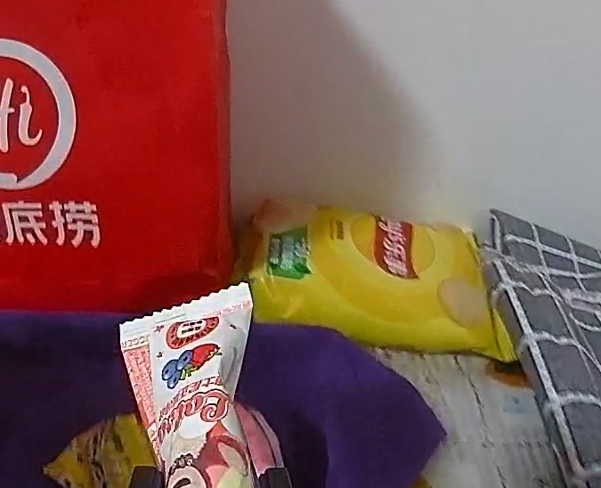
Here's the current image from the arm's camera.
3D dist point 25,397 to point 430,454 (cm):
22.3
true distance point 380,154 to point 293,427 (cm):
21.2
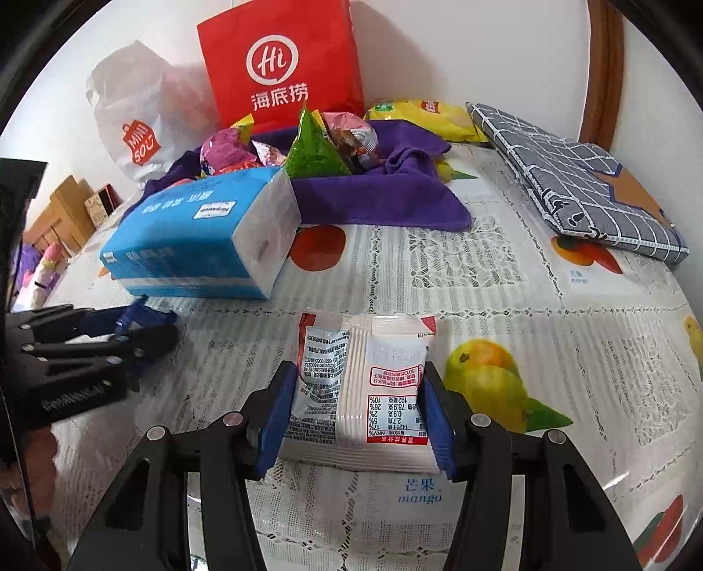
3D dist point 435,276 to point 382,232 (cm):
5.6
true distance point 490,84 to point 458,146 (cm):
19.7
